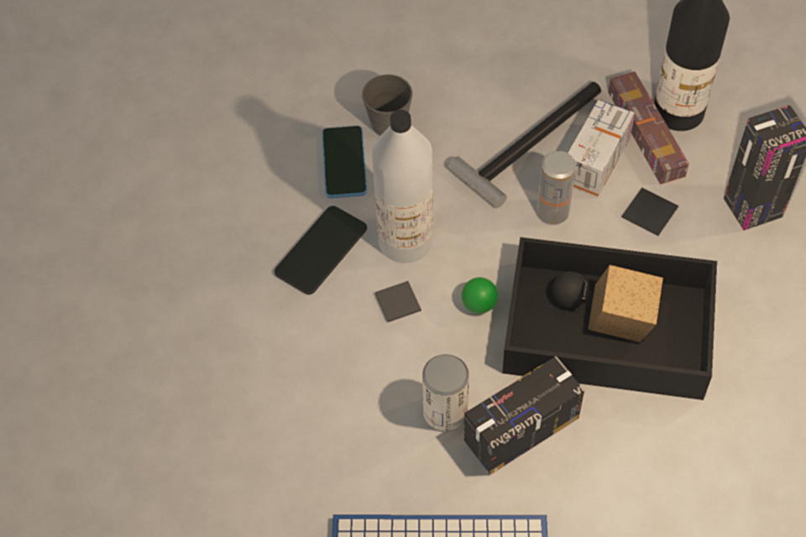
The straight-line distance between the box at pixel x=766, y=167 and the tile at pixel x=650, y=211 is 22 centimeters.
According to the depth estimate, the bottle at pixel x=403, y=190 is 194 centimeters from the camera.
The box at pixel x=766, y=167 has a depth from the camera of 198 centimeters.
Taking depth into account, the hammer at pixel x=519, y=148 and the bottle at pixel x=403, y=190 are 33 centimeters apart.
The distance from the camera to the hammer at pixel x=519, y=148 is 219 centimeters.
